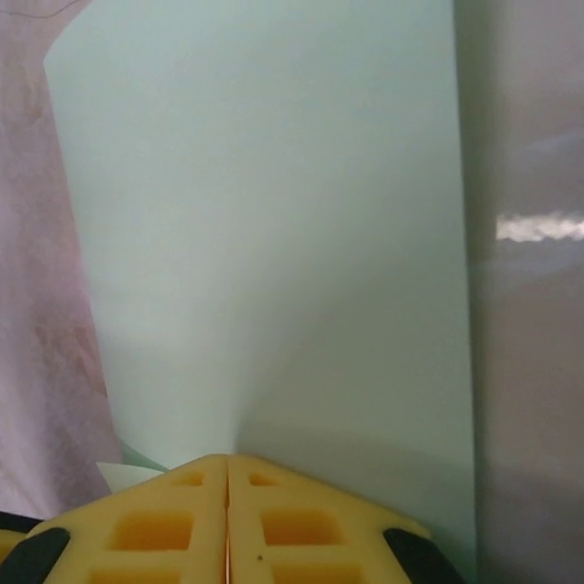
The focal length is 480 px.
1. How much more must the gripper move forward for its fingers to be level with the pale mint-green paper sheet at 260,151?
1.3 centimeters
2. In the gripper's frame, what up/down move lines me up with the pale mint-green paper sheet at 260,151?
up: 6.0 centimeters
